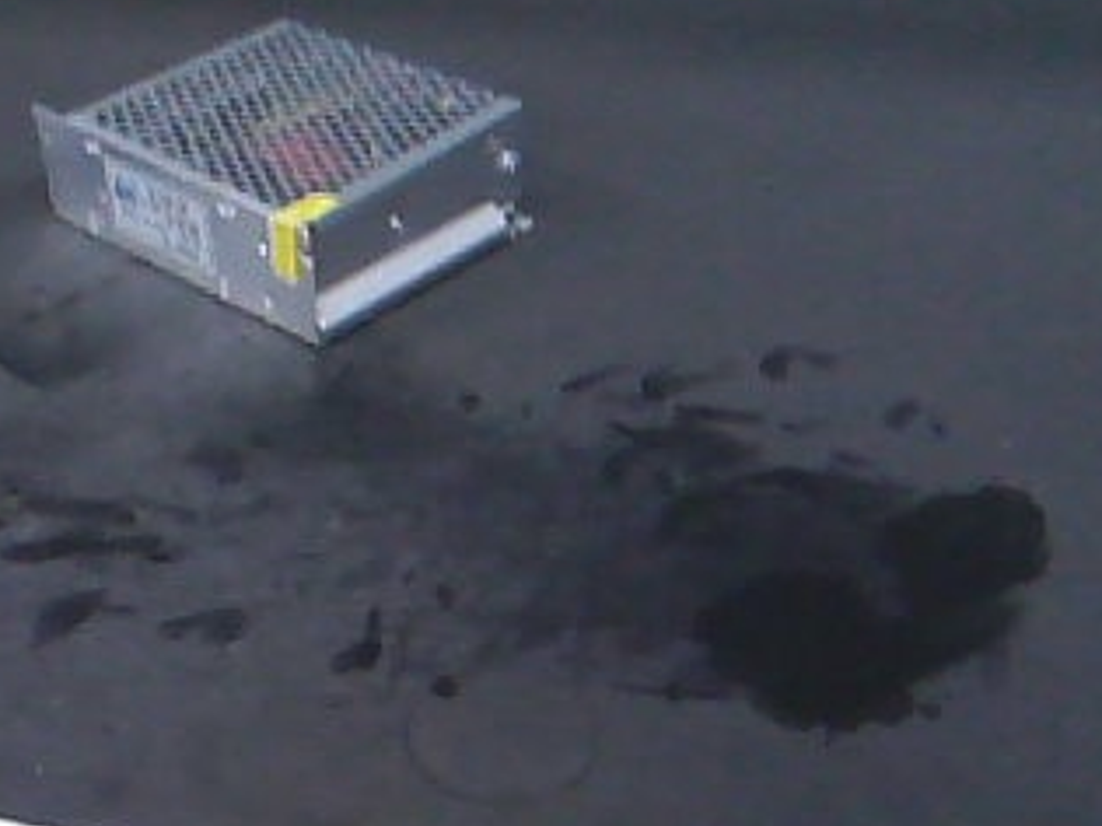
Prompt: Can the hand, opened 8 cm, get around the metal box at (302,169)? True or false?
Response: False.

